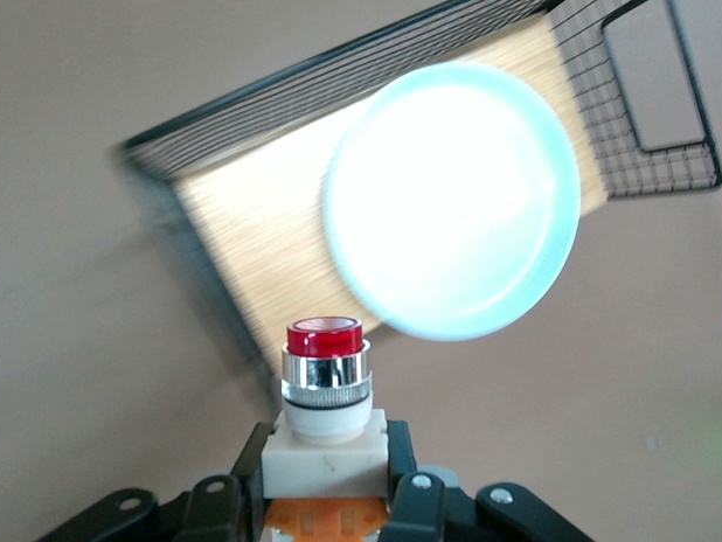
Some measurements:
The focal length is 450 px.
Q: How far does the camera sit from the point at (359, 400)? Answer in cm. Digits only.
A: 14.0
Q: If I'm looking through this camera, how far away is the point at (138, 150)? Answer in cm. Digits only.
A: 26.5
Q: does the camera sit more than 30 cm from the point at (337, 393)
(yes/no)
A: no
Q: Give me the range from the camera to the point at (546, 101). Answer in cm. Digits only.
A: 35.5
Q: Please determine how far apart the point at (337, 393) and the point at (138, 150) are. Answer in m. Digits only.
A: 0.209
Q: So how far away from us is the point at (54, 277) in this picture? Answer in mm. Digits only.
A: 415
